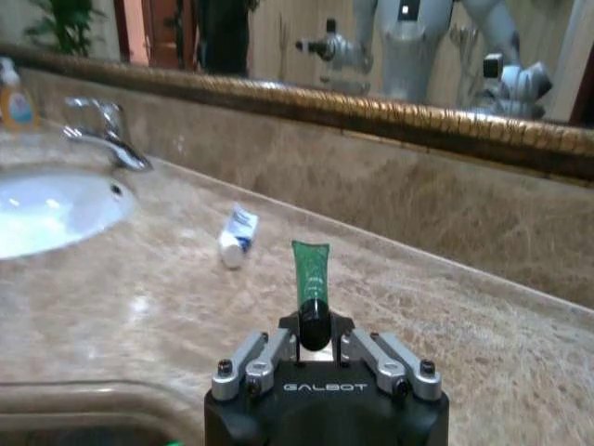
distance from camera to the point at 407,220, in metres? Tell me briefly.
Answer: The distance between the lens and the point at 407,220 is 0.512 m.
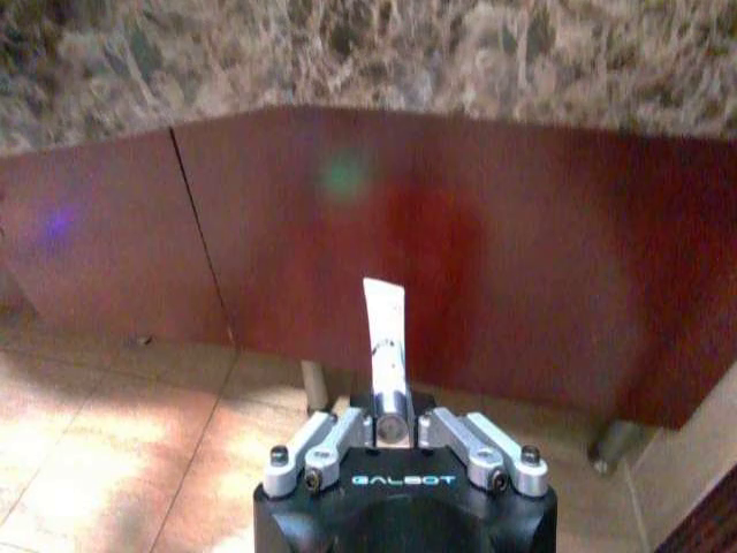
distance from camera to the point at 570,179, in metres? Tell me briefly.
Answer: The distance between the lens and the point at 570,179 is 0.429 m.
